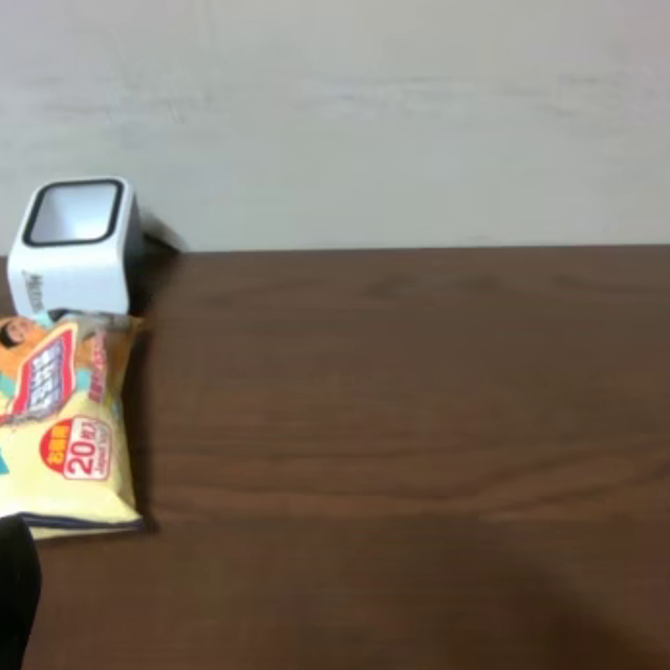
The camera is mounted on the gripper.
Query: What's the approach distance from the fingertips to the snack bag at x=20, y=456? A rough figure will do.
Result: 18 cm
Query: Looking at the image, does the snack bag at x=20, y=456 sit to the right of the end effector?
Result: no
